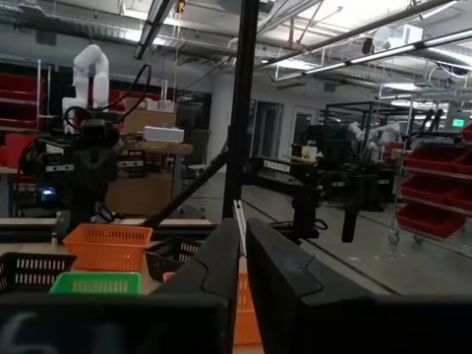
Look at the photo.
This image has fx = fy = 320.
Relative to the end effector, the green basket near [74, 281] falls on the left.
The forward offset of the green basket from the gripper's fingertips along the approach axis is 282 mm.
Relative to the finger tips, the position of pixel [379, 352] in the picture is lower.
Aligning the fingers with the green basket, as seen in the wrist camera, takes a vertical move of 236 mm down.
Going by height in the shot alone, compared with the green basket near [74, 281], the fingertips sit higher.
